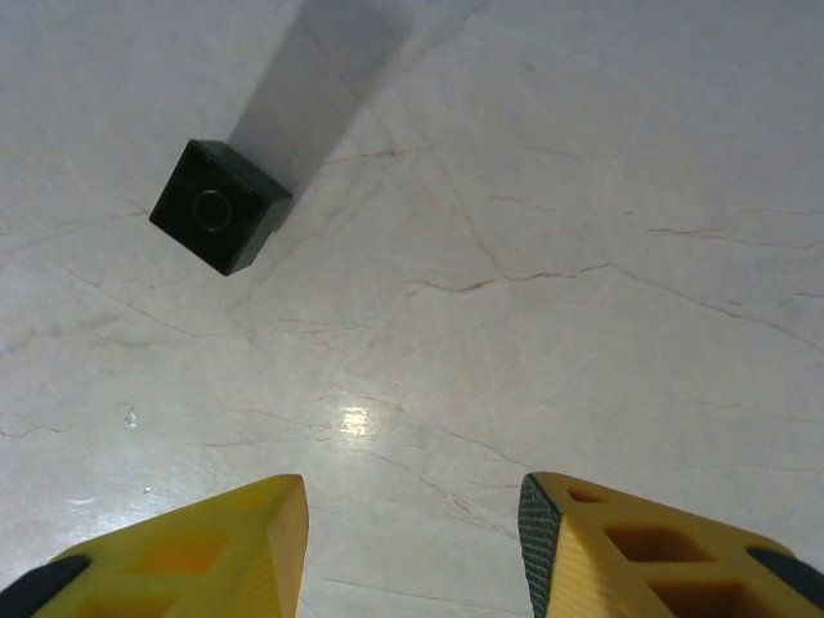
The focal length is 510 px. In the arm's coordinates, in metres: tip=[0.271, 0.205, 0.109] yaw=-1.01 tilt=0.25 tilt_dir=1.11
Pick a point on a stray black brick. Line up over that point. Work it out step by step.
Stray black brick: pixel (218, 205)
Going straight down, the gripper lands at: (447, 342)
Gap right in the image ≈ -0.072 m
Gap up in the image ≈ 0.051 m
Image right, in the arm's axes = (cos(yaw), sin(yaw)) = (cos(-1.01), sin(-1.01)) = (0.532, -0.847)
Image up, in the arm's axes = (-sin(yaw), cos(yaw)) = (0.847, 0.532)
Move = gap right * image right + gap up * image up = -0.072 * (0.532, -0.847) + 0.051 * (0.847, 0.532) = (0.005, 0.088) m
New position = tip + move = (0.271, 0.205) + (0.005, 0.088) = (0.276, 0.293) m
Distance to move = sqrt(0.005^2 + 0.088^2) = 0.088 m
Lined up to begin with (within 0.02 m)? 0.088 >= 0.02, so no
